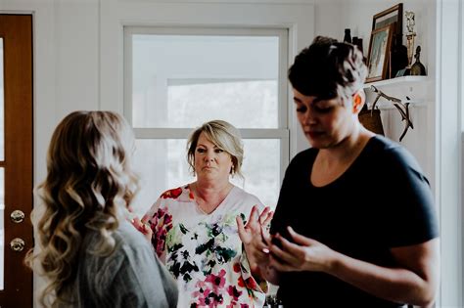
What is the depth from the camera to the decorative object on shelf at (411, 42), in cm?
256.8
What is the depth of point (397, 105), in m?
2.582
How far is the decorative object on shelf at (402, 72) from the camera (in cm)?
253.7
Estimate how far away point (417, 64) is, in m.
2.477
